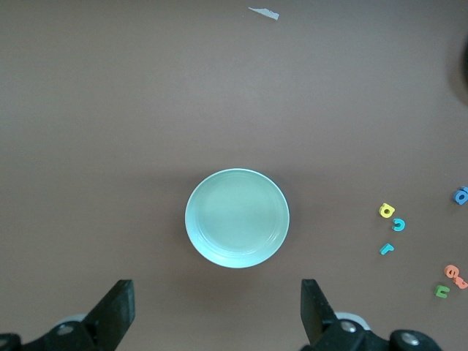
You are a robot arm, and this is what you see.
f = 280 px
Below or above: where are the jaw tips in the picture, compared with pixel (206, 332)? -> above
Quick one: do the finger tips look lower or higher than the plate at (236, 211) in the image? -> lower
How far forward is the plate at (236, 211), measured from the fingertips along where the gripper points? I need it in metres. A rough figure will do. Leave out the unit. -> 0.39
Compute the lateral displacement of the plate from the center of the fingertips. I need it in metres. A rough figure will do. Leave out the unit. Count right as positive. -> 0.01
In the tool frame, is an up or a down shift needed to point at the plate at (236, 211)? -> down
